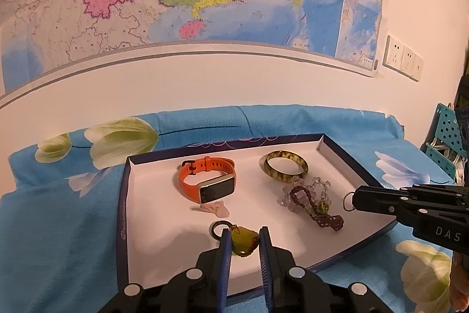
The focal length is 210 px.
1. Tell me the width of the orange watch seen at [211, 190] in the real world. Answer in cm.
6.1 centimetres
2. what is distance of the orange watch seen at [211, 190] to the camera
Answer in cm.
20.9 centimetres
